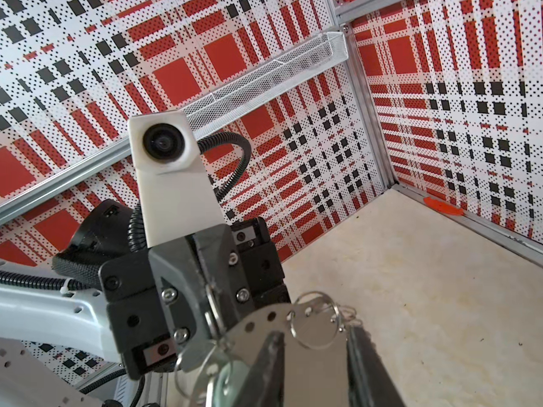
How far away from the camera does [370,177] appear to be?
836 mm

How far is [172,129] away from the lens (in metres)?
0.17

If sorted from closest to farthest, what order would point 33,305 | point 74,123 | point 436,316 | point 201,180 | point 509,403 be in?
point 201,180
point 33,305
point 509,403
point 436,316
point 74,123

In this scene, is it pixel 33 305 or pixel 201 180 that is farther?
pixel 33 305

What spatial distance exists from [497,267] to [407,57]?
0.42m

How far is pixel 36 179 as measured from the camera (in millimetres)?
642

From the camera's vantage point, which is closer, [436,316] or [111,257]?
[111,257]

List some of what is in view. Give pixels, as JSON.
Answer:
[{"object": "wire clip", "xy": [313, 323]}]

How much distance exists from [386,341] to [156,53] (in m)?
0.69

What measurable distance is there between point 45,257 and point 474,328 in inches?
33.67

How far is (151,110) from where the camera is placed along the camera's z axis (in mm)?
646

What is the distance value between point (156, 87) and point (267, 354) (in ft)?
2.16

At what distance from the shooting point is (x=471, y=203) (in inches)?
23.12

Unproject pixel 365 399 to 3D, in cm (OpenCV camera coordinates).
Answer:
(2.3, 4.4, 6.5)

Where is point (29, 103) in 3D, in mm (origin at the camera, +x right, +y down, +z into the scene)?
(-444, -177, 597)

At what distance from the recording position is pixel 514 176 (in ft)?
1.48

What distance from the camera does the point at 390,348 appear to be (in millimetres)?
453

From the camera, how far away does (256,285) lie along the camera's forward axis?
19.4 cm
